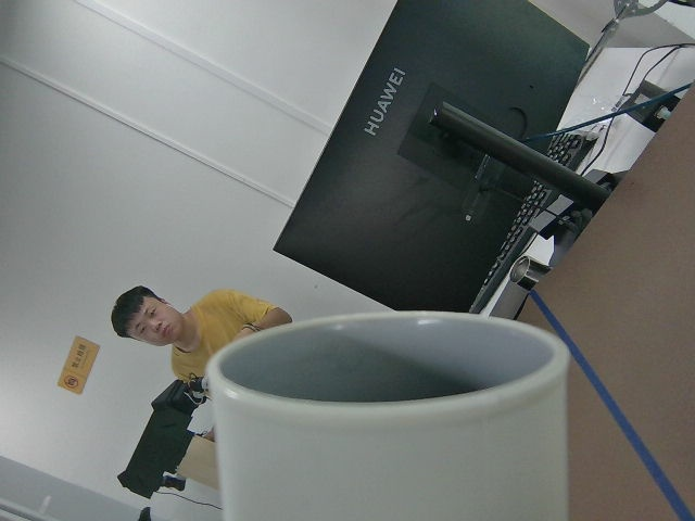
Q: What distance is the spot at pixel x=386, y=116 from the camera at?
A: 73.7 centimetres.
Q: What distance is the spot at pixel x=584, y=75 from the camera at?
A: 110.8 centimetres.
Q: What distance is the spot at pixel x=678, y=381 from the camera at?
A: 42.2 centimetres.
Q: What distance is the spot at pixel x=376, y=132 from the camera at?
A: 73.5 centimetres.
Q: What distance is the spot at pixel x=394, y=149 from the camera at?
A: 74.1 centimetres.
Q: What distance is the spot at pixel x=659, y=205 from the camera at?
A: 54.0 centimetres.
